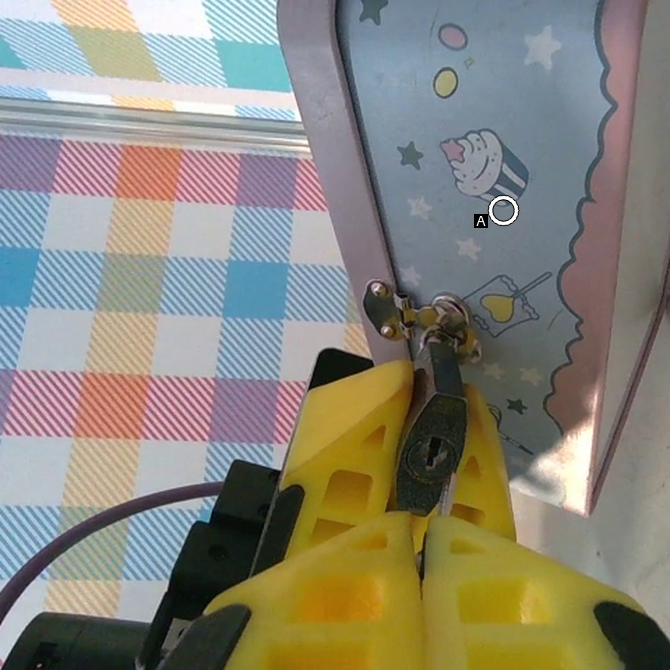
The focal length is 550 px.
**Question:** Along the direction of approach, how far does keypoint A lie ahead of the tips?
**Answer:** Approx. 2.1 inches.

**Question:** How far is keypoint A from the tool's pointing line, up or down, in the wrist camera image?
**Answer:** 1.7 inches up.

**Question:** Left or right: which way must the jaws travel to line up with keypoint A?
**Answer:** Right.

